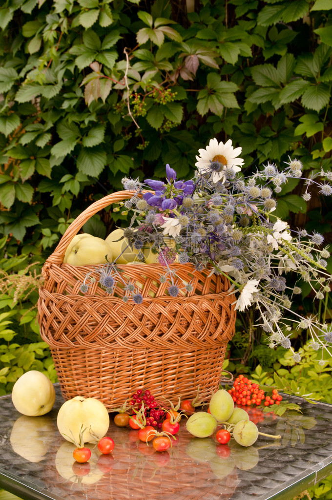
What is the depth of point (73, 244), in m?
2.012
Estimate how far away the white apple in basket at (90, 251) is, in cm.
195.0
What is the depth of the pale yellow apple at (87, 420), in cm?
184.1
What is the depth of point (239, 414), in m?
1.899
